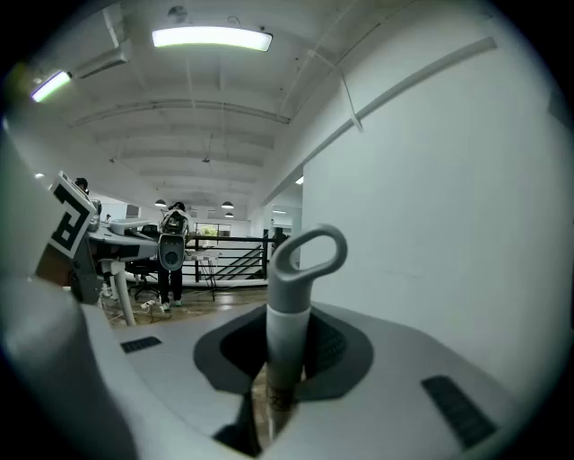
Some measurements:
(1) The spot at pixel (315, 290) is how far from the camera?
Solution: 4.7 ft, roughly.
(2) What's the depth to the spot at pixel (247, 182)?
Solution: Maybe 19.3 ft.
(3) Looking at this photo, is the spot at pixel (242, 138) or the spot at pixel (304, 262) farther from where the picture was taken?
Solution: The spot at pixel (242, 138) is the farther one.
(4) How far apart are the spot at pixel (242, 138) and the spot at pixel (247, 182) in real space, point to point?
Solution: Somewhere around 9.5 ft.
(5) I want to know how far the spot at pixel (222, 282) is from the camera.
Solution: 8.2 ft.
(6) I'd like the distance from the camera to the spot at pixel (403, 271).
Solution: Looks like 2.1 ft.
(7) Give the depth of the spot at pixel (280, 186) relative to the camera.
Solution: The spot at pixel (280, 186) sits about 9.2 ft away.
